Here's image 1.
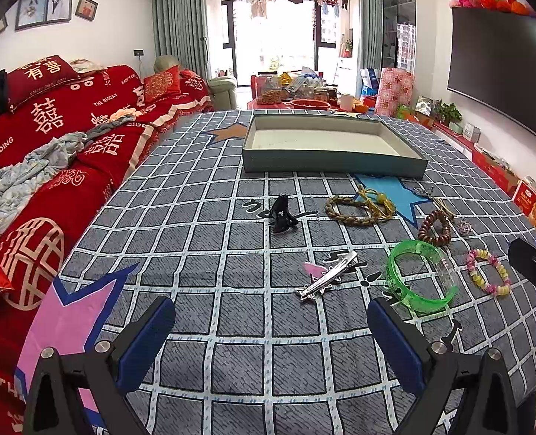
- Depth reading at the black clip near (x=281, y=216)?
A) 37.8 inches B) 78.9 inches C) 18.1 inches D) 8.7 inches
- D
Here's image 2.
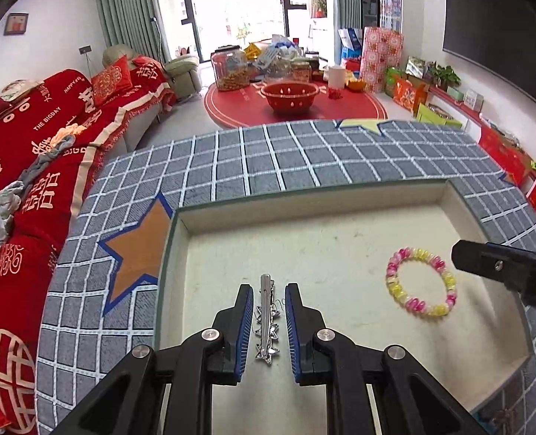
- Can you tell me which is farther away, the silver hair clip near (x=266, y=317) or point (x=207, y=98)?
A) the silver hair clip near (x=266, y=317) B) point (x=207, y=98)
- B
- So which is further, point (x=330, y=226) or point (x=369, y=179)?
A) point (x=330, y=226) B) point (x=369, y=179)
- B
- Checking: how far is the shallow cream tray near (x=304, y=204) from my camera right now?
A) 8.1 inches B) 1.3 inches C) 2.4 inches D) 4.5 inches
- A
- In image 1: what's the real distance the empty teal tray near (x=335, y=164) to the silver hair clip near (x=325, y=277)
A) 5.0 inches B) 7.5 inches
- B
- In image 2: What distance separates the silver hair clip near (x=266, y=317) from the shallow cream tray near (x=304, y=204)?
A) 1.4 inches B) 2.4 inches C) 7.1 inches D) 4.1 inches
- D
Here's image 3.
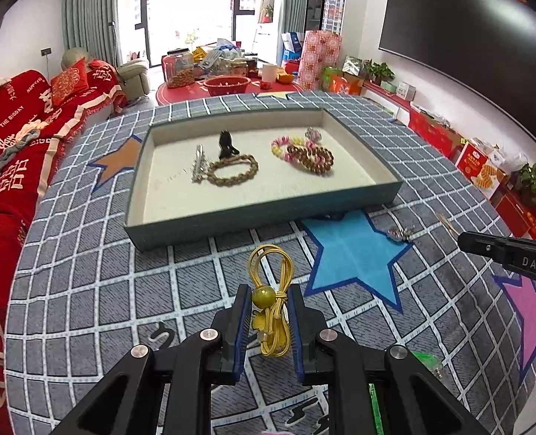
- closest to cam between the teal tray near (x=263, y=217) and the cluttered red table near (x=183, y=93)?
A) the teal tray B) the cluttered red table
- A
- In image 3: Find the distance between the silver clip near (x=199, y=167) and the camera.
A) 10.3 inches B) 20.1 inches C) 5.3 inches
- A
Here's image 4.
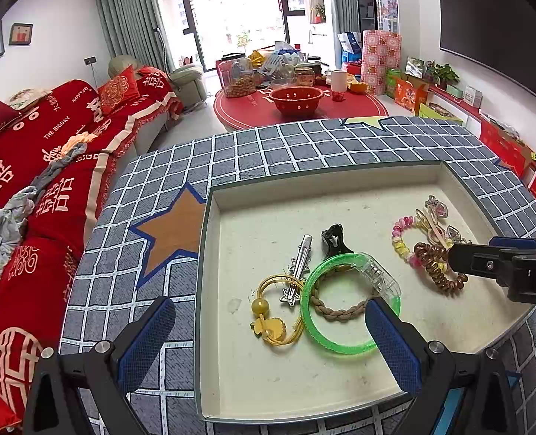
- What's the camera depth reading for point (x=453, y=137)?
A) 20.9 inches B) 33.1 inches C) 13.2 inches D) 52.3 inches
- C
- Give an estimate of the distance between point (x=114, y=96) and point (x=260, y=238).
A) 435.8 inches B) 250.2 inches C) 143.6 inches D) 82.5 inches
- D
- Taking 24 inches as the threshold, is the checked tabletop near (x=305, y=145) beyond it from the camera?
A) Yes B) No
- B
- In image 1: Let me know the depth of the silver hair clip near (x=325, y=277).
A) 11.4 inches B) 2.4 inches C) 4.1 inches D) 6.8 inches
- D
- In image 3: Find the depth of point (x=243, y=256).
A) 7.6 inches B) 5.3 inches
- A
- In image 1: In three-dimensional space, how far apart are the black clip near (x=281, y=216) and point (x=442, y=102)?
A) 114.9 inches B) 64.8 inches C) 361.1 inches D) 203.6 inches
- A
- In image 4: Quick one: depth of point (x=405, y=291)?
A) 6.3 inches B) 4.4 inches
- A
